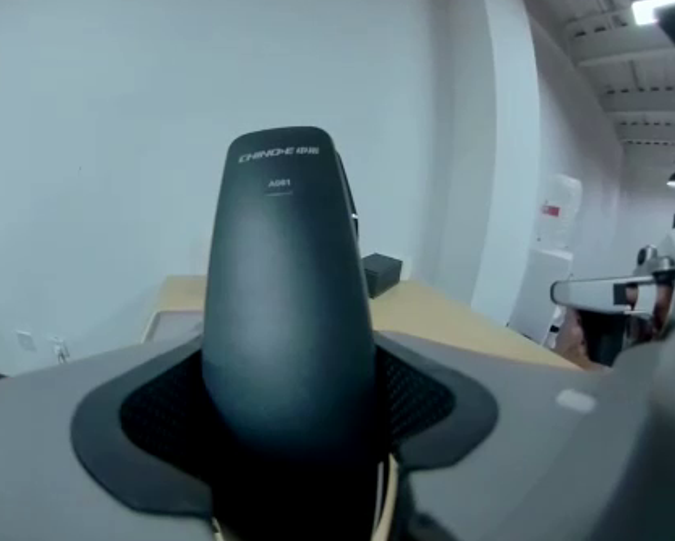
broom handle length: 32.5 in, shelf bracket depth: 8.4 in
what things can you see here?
a tall dark device with lettering, a small dark box, a table, a wall outlet, a pillar, a ceiling light
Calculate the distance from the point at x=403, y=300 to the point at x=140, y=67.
1184 mm
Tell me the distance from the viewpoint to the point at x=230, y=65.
566 mm
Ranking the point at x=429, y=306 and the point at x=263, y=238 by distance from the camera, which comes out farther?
The point at x=429, y=306
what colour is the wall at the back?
it's a pale bluish white.
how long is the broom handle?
the broom handle is 32.5 in long.
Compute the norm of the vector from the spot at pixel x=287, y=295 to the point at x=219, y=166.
774 mm
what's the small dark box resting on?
the wooden table
